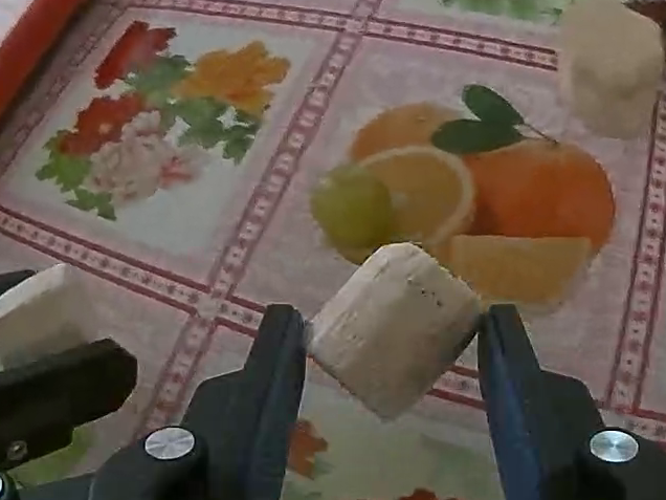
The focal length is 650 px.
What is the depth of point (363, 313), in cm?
11.1
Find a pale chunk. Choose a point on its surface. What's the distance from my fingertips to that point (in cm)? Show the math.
Where the fingertips would meet: pixel (389, 335), depth ≈ 12.9 cm
Pale chunk: pixel (402, 317), depth ≈ 11.0 cm
Forward = object depth - fingertip depth = 11.0 - 12.9 = -1.9 cm
Right of the fingertips ≈ 0.2 cm
Down from the fingertips ≈ -0.9 cm
Distance = √(forward² + right² + down²) = √((-1.9)² + 0.2² + (-0.9)²) = 2.1 cm
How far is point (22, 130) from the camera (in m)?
0.244
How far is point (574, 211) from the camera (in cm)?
19.3
